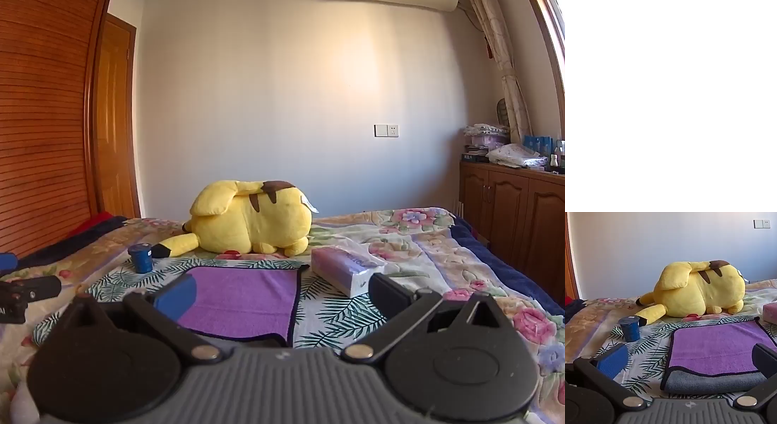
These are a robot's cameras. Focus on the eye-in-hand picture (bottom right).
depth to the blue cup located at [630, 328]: 55.1 cm.
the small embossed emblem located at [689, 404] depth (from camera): 6.0 cm.
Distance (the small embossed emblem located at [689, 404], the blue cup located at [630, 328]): 52.5 cm.
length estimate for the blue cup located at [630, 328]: 7.9 cm.
